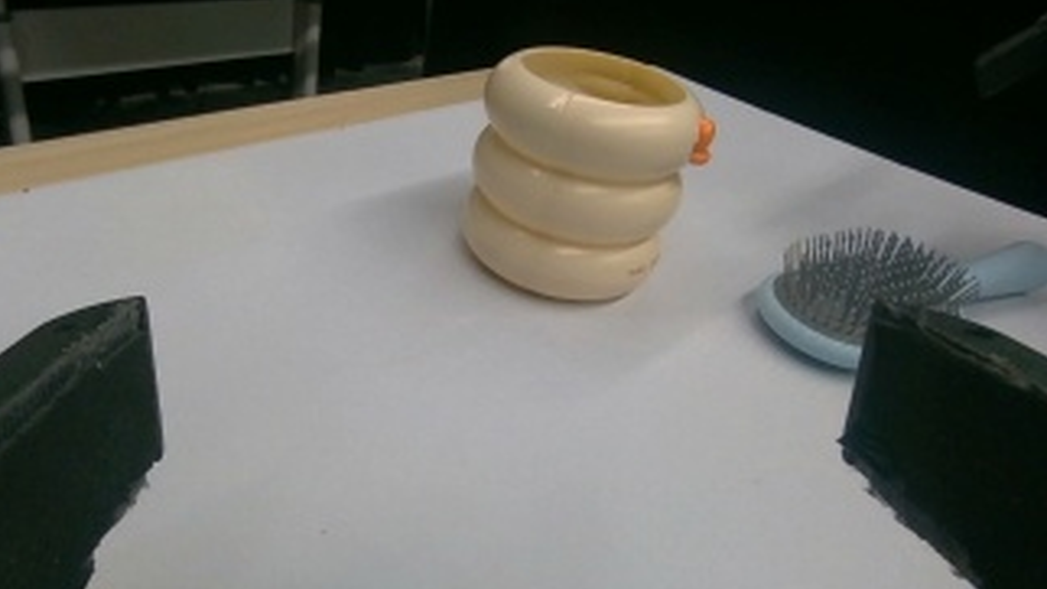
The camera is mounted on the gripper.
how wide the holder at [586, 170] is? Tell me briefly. Best guess: 9.8 cm.
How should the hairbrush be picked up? It should be grasped by its handle, keeping clear of the bristles.
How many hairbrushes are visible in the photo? One hairbrush
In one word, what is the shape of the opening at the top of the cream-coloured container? Round
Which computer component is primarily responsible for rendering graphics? The graphics processing unit
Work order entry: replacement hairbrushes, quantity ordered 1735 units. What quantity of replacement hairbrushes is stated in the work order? The work order states a quantity of 1735 units.
